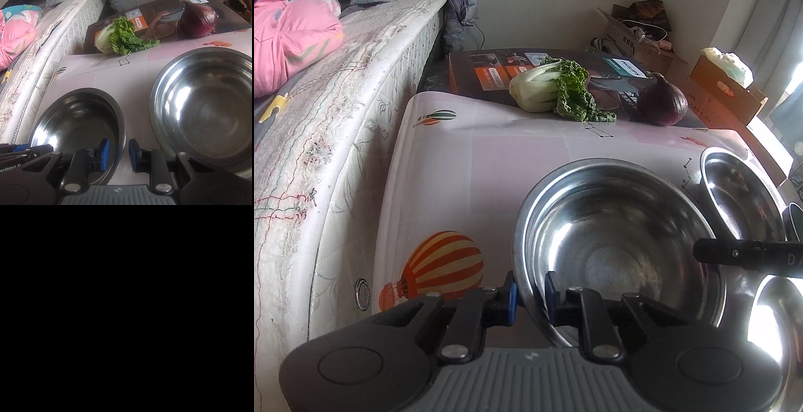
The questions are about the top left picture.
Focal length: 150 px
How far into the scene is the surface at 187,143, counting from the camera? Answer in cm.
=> approximately 16.8 centimetres
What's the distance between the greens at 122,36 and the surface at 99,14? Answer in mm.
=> approximately 902 millimetres
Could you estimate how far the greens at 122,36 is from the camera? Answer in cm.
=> approximately 33.6 centimetres
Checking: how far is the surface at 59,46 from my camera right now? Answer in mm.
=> approximately 577 millimetres
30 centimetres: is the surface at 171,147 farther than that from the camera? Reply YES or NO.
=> NO
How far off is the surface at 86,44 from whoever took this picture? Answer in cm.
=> approximately 51.3 centimetres
